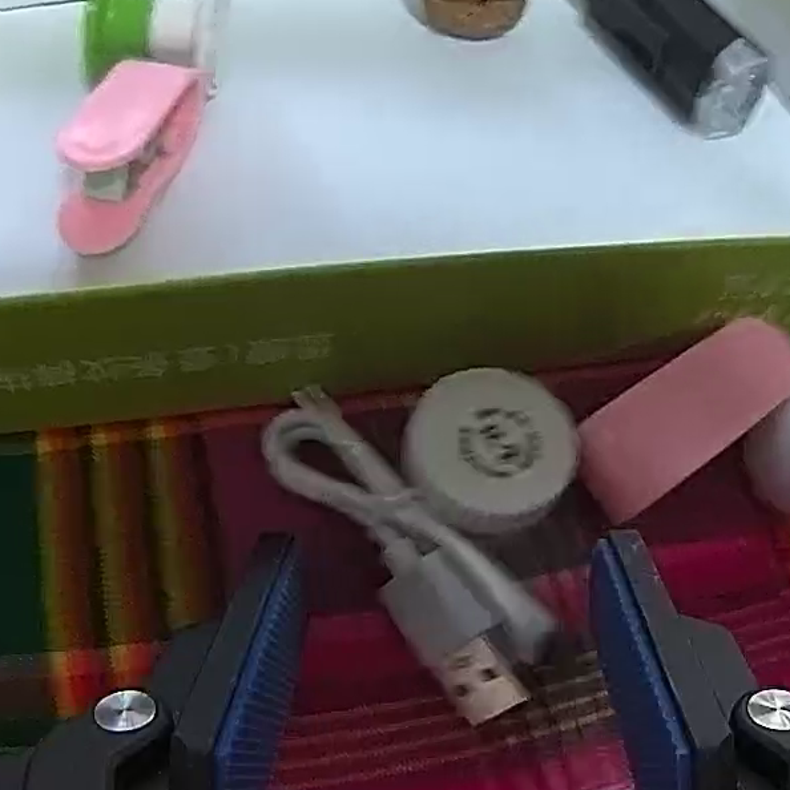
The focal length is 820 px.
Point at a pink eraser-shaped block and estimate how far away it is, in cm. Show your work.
Position in the image: (681, 431)
Opposite edges: (656, 370), (720, 455)
Size in the image = √((720 - 656)² + (455 - 370)²) = 106 px
True size ≈ 1.8 cm
Depth = focal length · true size / size in the image = 820 · 1.8 / 106 = 13.9 cm
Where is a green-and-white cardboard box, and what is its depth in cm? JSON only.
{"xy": [315, 345], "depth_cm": 12.8}
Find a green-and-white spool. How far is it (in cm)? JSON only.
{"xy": [149, 19], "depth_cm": 16.5}
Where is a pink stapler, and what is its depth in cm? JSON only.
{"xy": [123, 158], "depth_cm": 13.6}
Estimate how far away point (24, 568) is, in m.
0.117
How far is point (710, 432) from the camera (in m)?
0.131
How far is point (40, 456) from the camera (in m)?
0.129
